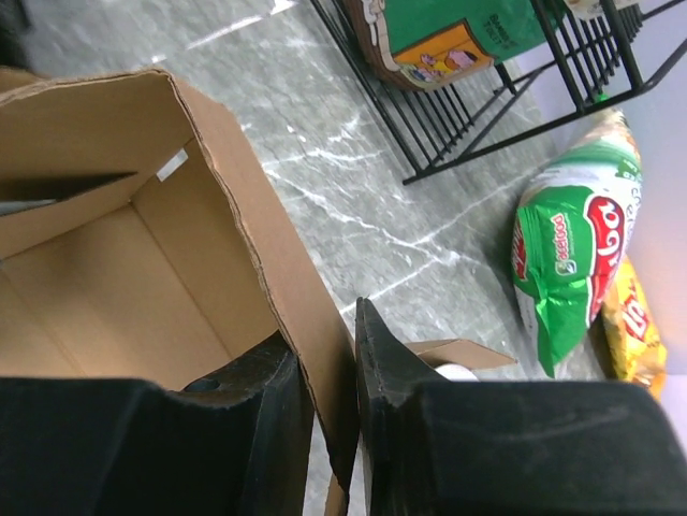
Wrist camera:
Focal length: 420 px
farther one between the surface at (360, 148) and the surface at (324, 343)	The surface at (360, 148)
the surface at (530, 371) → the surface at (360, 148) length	28 cm
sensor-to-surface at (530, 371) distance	42 cm
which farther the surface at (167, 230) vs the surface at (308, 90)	The surface at (308, 90)
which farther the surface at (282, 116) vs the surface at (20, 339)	The surface at (282, 116)
